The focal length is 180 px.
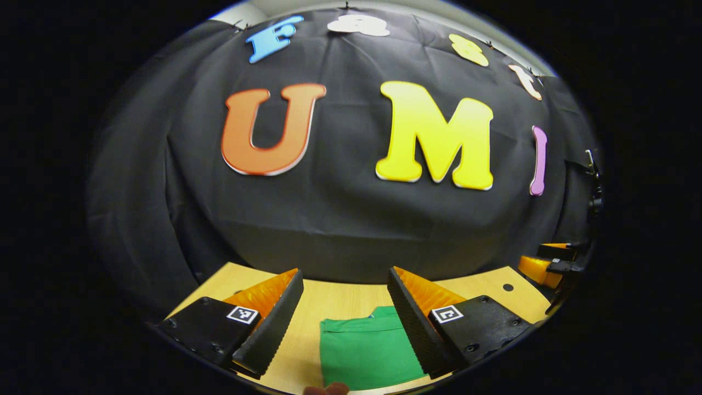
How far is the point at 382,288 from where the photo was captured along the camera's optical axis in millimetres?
420

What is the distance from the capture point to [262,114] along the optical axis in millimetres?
377

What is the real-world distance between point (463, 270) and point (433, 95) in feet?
1.956

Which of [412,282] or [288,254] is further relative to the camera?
[288,254]

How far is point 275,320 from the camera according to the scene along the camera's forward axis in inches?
2.63

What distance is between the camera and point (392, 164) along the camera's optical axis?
38.1 cm

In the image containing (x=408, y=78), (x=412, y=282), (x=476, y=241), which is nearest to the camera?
(x=412, y=282)

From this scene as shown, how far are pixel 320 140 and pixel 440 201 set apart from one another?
1.084ft

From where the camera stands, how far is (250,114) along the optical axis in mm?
372

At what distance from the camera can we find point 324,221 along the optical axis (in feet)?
1.342

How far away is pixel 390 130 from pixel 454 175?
201 millimetres

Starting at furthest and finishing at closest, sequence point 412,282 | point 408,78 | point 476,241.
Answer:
point 476,241 → point 408,78 → point 412,282

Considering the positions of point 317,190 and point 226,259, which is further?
point 226,259

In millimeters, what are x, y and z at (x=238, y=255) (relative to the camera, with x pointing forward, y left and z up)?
(442, 350, -200)

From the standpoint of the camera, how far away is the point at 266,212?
1.338ft

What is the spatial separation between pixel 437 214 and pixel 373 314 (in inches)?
12.21

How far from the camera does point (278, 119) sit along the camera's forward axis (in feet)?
1.248

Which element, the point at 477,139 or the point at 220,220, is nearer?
the point at 477,139

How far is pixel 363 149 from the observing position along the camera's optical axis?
0.382m

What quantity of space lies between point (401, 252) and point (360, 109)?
1.356 ft

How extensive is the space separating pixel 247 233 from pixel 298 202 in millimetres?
193

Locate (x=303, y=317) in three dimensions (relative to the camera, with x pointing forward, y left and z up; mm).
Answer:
(294, 102, -296)

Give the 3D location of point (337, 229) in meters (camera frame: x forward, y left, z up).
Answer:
(0.411, 0.031, -0.081)
